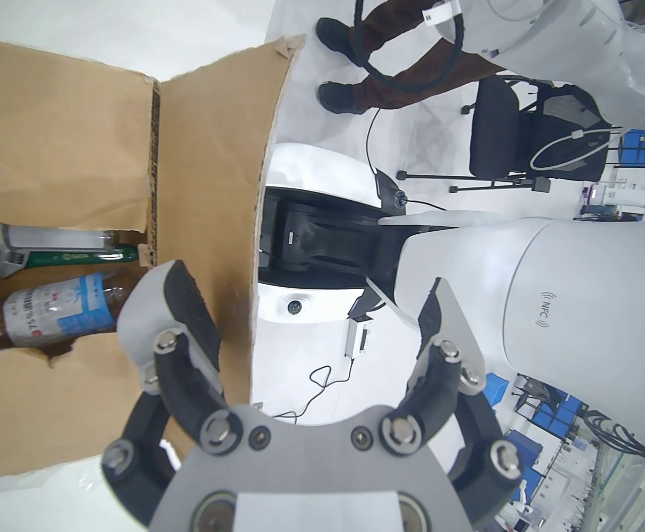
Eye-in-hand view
How far from the camera would you say pixel x=159, y=343 is in millimetres? No need to be exact. Reply in plain English.

The camera is separated from pixel x=159, y=343 by 80 millimeters.

distance camera pixel x=545, y=393
[millimetres] No need to be exact. Reply in plain English.

From the viewpoint of this photo, pixel x=545, y=393 is 3940 millimeters away.

Which sits in front relative to the camera, pixel x=438, y=221 or pixel x=149, y=163? Reply in plain English.

When pixel x=438, y=221 and pixel x=149, y=163 are compared by distance to the camera, the closer is pixel x=149, y=163.

Am I right that pixel x=419, y=250 is closer to the camera than pixel x=142, y=478, or not?

no

Given 3000 millimeters, is pixel x=358, y=131 nearer the camera than that?

yes

How distant is pixel x=142, y=478 from pixel x=149, y=163 in millimetres? No need to be exact. Reply in plain English.

A straight line from pixel x=149, y=163 to pixel x=142, y=478 would be 194 millimeters long.

